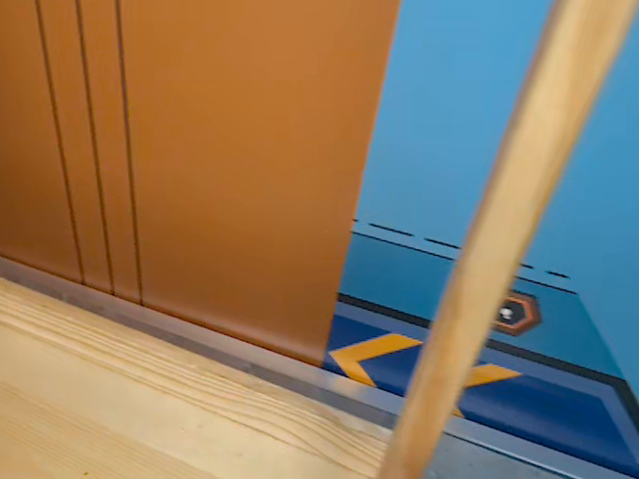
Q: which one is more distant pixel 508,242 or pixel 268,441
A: pixel 268,441
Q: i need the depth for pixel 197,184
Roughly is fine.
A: 55 cm
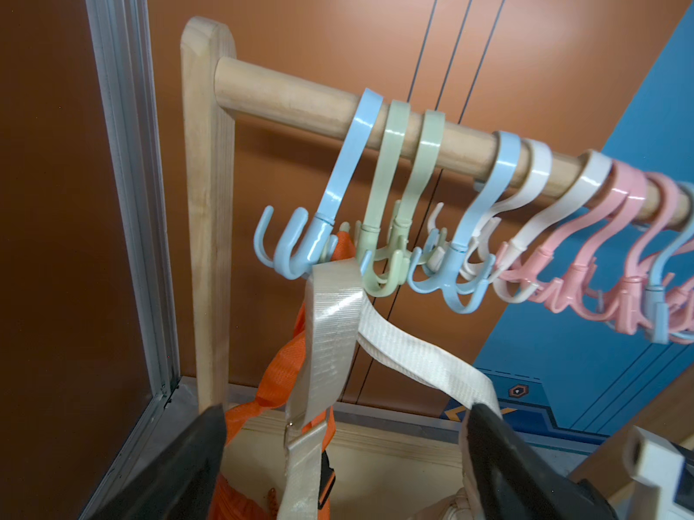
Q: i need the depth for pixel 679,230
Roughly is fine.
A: 21 cm
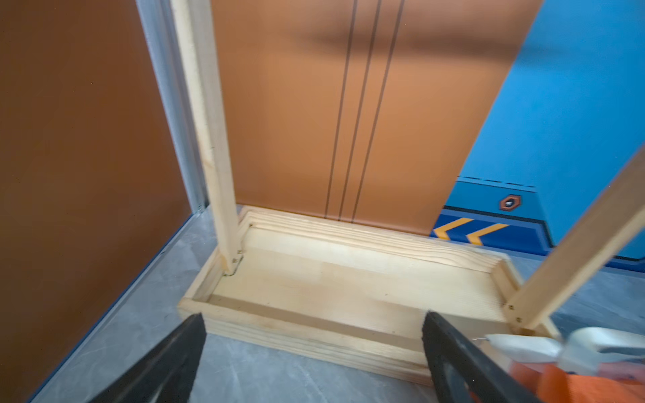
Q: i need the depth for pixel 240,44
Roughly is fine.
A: 42 cm
